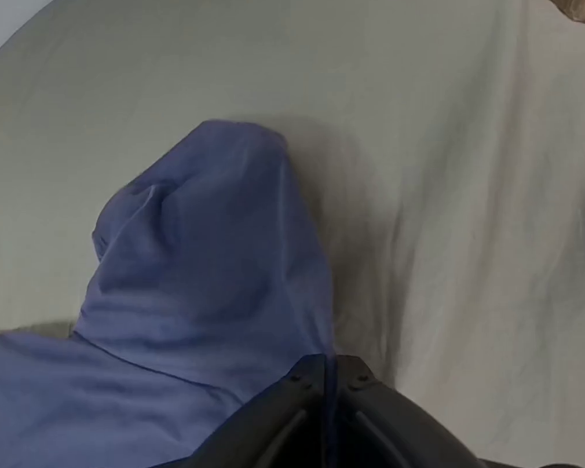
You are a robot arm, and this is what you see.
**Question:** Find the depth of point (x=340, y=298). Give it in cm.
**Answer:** 16.1 centimetres

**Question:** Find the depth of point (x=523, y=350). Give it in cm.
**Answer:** 12.8 centimetres

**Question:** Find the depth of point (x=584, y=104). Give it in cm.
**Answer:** 15.2 centimetres

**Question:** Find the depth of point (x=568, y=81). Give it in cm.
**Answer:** 16.0 centimetres

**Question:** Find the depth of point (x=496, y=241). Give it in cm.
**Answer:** 14.7 centimetres

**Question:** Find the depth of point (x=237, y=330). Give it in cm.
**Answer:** 15.8 centimetres

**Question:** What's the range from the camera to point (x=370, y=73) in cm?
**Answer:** 20.0 centimetres

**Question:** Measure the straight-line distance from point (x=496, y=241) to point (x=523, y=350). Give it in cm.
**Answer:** 5.8 centimetres

